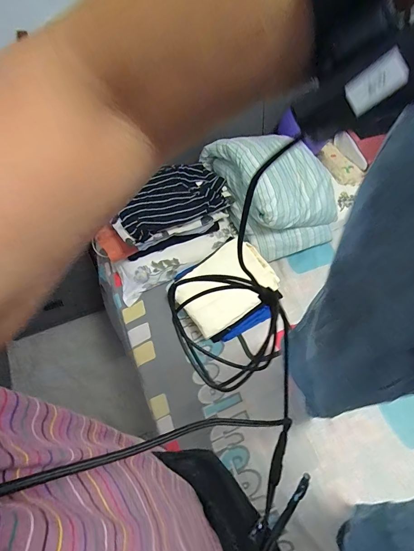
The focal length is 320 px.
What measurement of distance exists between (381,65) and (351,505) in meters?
0.92

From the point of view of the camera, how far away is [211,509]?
0.35 m

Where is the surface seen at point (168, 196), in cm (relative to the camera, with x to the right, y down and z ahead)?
(-12.6, -26.0, 106.4)

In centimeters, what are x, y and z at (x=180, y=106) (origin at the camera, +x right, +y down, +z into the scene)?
(-2.6, -16.7, 31.9)

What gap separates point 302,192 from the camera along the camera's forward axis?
43.58 inches

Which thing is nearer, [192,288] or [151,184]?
[192,288]

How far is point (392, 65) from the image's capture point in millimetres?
144

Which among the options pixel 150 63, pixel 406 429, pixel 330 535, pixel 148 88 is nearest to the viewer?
pixel 150 63

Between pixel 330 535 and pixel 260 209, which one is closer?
pixel 330 535

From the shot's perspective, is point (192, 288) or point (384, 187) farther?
point (192, 288)

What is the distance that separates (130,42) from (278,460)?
42.6cm

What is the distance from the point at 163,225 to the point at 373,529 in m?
0.88

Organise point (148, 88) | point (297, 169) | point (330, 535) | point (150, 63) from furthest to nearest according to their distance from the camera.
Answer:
point (297, 169) > point (330, 535) > point (148, 88) > point (150, 63)

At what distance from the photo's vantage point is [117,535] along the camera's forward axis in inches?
7.20

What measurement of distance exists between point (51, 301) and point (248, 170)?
1.03 m

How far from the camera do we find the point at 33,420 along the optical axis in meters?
0.19

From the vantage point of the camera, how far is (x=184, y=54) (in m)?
0.25

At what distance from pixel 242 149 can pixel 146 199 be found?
35.9cm

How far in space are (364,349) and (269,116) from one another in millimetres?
1137

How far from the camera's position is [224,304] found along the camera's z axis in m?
1.01

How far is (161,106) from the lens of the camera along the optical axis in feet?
0.98

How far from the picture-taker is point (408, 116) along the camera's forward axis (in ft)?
0.83

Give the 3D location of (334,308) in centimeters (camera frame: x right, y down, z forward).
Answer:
(17.3, 4.5, 44.1)
